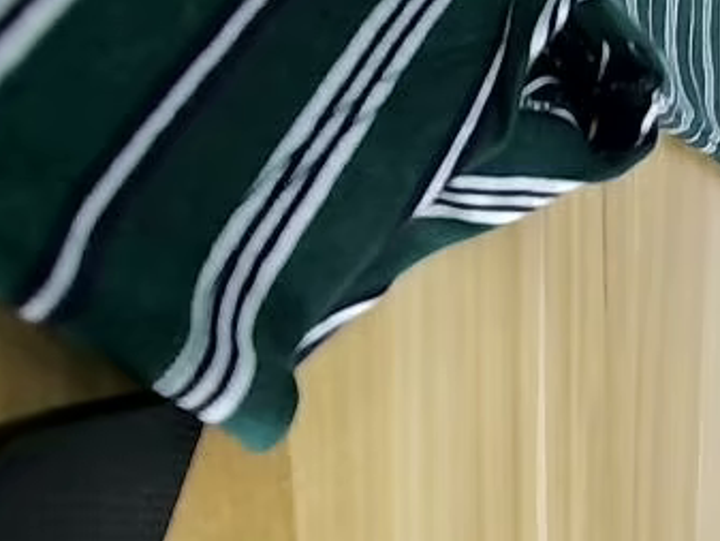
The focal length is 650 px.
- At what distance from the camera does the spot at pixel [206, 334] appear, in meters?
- roughly 0.096 m
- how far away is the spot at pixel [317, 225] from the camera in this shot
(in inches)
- roughly 4.3 in
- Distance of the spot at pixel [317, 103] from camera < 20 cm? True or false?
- true
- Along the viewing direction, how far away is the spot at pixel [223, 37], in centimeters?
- roughly 9.7 cm
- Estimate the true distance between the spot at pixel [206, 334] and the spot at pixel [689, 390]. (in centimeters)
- roughly 22.8 cm
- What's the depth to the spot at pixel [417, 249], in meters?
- roughly 0.125 m
